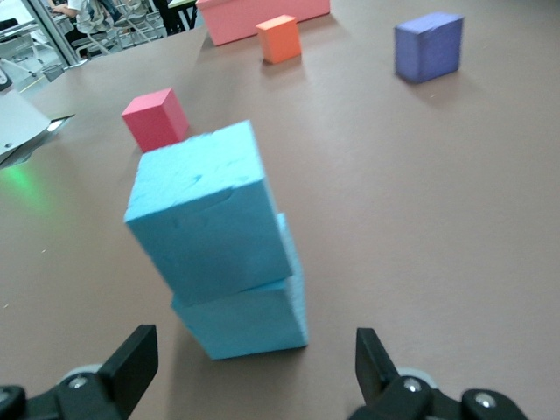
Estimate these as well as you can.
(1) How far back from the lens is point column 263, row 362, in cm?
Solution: approx. 20.8 cm
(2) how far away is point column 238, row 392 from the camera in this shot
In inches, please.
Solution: approx. 7.8 in
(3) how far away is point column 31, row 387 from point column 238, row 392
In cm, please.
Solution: approx. 15.7 cm
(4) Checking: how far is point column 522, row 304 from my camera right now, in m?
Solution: approx. 0.195 m
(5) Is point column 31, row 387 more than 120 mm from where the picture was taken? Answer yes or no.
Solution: yes
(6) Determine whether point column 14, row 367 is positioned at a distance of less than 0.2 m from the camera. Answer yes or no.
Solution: no
